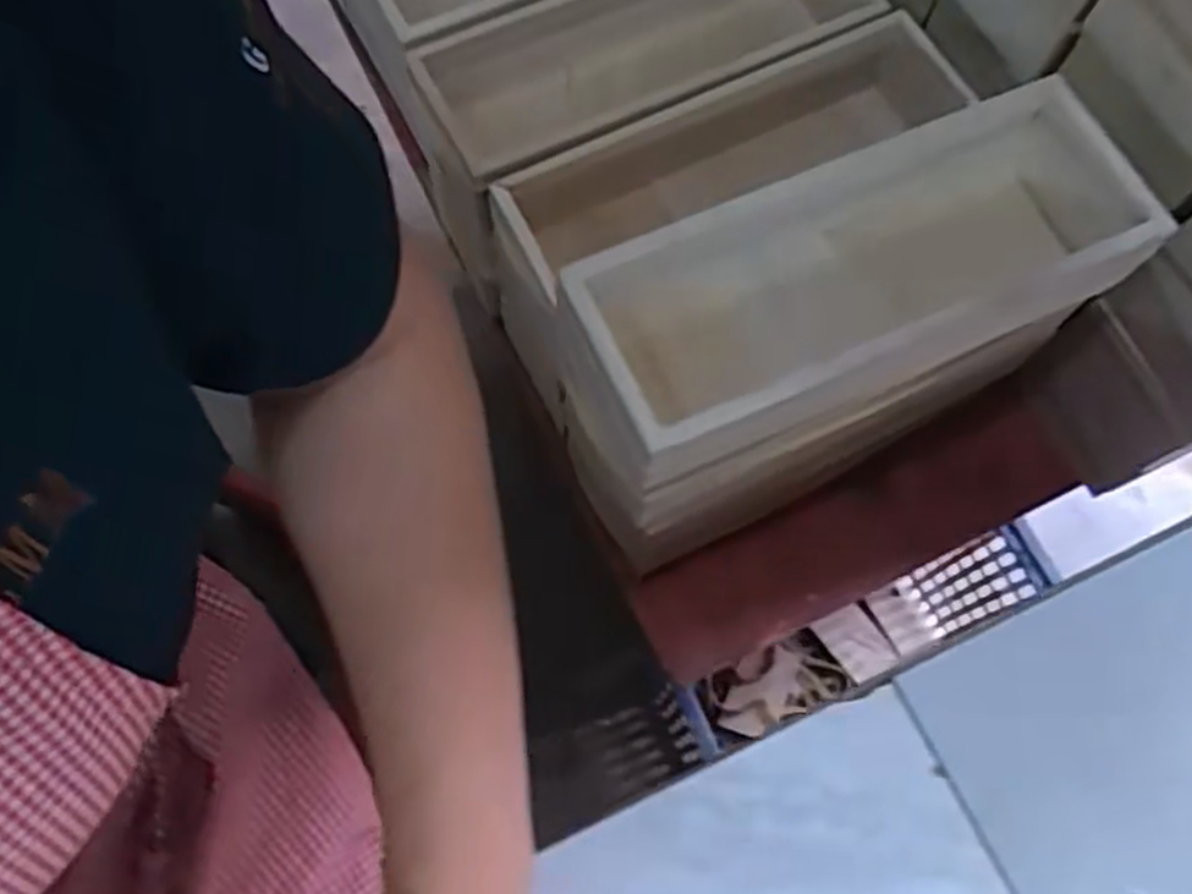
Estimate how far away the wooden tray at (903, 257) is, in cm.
48.9
